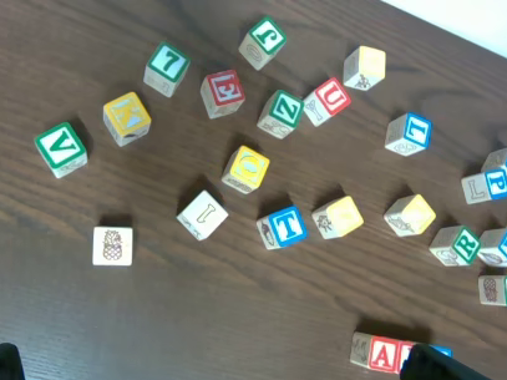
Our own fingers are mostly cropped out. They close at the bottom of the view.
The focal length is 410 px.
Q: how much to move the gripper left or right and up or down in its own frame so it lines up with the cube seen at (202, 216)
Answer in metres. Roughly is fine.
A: left: 0.01 m, down: 0.07 m
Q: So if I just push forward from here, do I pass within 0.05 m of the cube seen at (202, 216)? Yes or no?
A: no
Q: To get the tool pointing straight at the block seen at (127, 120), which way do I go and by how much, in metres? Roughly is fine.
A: left: 0.07 m, up: 0.00 m
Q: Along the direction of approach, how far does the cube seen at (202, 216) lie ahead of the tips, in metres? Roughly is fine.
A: 0.24 m
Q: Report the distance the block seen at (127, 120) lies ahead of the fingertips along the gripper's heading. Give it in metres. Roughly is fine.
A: 0.27 m
